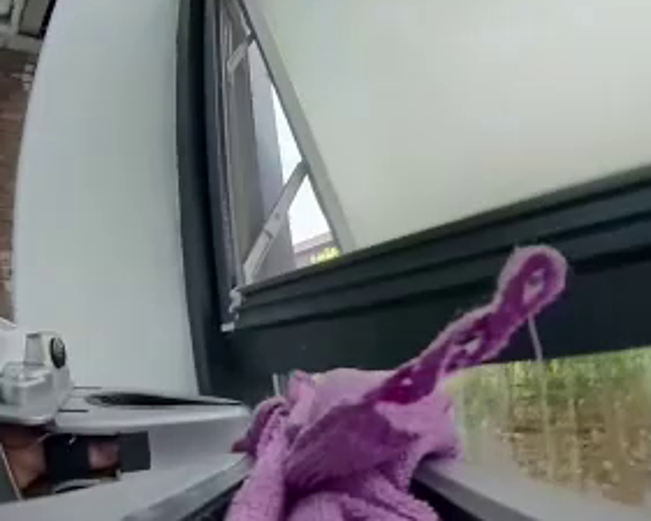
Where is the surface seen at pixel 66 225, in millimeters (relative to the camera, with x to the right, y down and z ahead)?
(-350, -50, 413)

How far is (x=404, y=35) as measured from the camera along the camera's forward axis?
54.8 cm

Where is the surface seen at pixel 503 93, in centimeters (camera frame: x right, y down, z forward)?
(27.3, -26.1, 47.9)

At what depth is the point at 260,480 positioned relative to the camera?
0.083 meters

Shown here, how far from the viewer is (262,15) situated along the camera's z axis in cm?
70.0

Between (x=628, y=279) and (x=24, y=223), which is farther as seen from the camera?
(x=24, y=223)

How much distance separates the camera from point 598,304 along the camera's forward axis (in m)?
0.215

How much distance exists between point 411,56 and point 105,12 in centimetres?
55.3

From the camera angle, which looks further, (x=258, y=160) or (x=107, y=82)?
(x=258, y=160)

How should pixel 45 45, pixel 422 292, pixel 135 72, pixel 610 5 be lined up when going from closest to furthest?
pixel 422 292 < pixel 610 5 < pixel 45 45 < pixel 135 72

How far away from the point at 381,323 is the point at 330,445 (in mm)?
268

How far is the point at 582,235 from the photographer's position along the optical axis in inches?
8.68

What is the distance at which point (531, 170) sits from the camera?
48.1 cm

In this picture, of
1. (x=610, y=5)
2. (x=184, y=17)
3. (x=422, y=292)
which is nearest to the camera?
(x=422, y=292)

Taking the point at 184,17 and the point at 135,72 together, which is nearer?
the point at 135,72

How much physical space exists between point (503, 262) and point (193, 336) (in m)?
0.441

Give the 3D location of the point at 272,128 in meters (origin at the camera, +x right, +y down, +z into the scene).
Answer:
(-0.109, -0.269, 0.689)

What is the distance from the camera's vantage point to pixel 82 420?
132 millimetres

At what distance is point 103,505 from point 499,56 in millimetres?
637

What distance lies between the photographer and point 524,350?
0.251 metres

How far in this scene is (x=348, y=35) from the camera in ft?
2.002

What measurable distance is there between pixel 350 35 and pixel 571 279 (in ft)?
1.964
